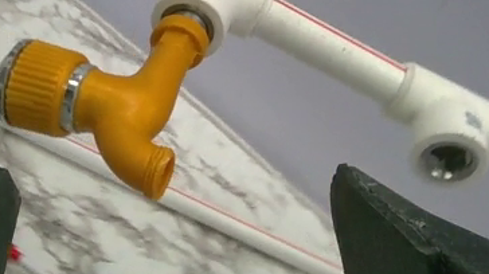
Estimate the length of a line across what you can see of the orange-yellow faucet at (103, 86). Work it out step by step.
True span ~ 6.9 cm
Endpoints: (5, 58), (172, 106)
Span in the image = sqrt((172 - 5)**2 + (106 - 58)**2) = 174 px
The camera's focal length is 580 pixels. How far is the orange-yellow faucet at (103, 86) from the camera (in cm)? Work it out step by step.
Depth = focal length * true span / span in the image = 580 * 6.9 / 174 = 23.0 cm
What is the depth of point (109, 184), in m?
0.69
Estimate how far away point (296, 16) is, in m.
0.31
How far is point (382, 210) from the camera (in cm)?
10.9
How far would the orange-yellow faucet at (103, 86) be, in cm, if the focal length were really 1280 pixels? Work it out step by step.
Depth = focal length * true span / span in the image = 1280 * 6.9 / 174 = 50.8 cm
